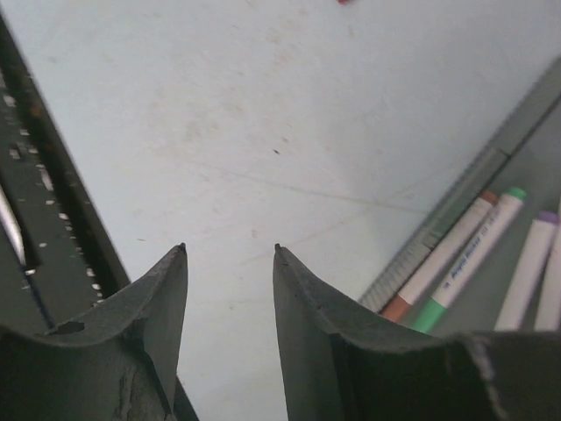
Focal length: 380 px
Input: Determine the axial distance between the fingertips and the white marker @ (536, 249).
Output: 5.3 centimeters
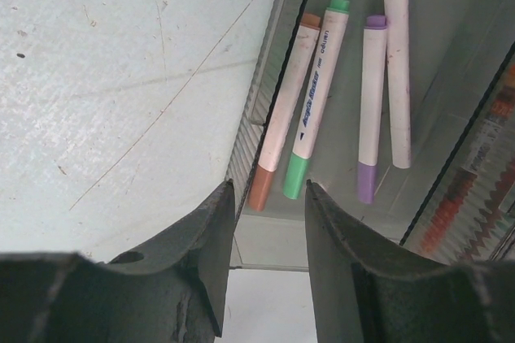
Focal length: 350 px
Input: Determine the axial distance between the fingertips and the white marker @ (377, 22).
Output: 9.6 centimeters
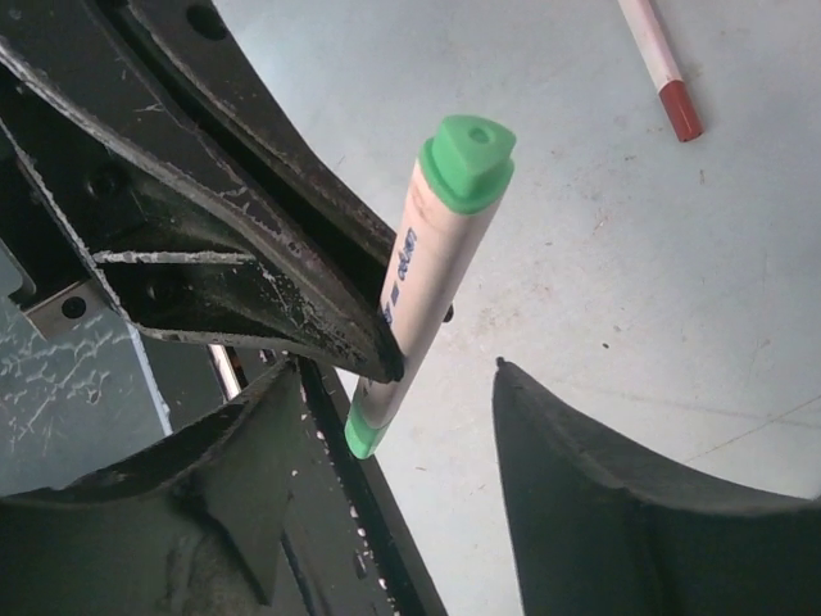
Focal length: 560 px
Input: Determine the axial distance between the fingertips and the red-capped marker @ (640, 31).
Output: 22.0 centimeters
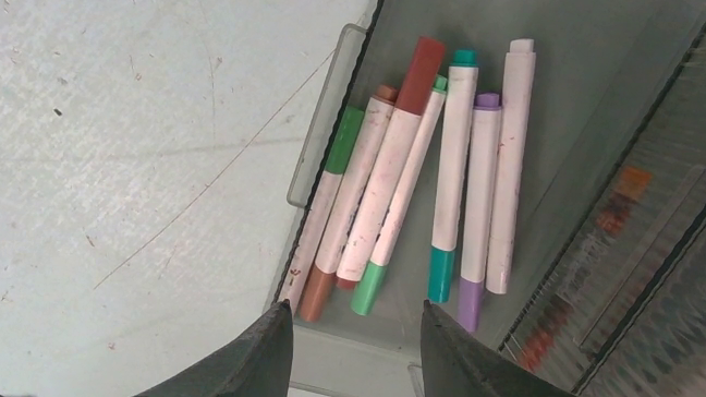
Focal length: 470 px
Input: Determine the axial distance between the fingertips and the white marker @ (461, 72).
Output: 11.0 centimeters
